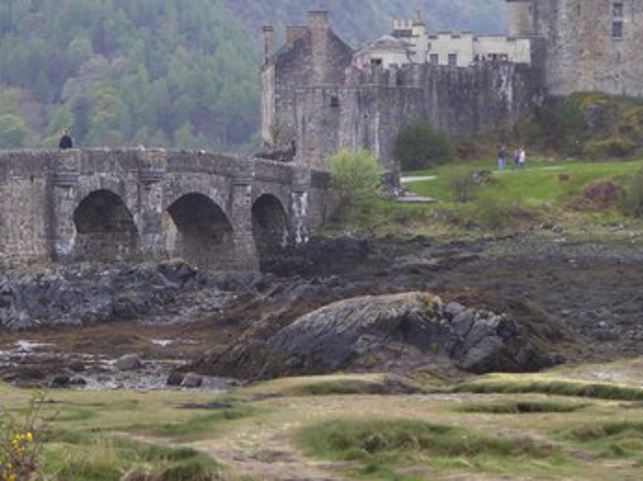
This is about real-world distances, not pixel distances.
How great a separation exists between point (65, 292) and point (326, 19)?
39978mm

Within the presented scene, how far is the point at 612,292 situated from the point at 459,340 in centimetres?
1521

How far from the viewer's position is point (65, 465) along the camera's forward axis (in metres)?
14.4

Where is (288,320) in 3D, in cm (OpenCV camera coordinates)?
(-65, 159, 3326)

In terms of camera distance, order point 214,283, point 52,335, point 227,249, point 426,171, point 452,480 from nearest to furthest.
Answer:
1. point 452,480
2. point 52,335
3. point 214,283
4. point 227,249
5. point 426,171

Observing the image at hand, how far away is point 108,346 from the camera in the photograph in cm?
3512

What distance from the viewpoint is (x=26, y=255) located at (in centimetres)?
4354

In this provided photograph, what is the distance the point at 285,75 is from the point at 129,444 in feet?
194

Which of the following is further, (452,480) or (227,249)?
(227,249)

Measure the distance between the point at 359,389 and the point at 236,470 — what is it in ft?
30.6

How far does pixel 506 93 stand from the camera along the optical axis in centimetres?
8005

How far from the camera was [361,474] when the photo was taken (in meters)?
18.2

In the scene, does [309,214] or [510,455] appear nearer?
[510,455]

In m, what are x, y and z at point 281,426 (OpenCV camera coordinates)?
(-0.50, 2.33, 20.93)

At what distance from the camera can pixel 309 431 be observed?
66.3ft

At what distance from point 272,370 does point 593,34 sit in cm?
5382

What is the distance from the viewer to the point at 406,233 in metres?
62.9

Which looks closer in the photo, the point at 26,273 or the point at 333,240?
the point at 26,273

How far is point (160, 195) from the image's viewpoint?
1955 inches

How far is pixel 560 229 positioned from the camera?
61.2 meters

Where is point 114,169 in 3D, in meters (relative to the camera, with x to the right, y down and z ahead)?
(-5.95, -2.03, 47.65)

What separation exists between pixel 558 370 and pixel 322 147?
4737 cm

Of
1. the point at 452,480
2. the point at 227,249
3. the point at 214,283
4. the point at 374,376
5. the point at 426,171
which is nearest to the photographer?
the point at 452,480
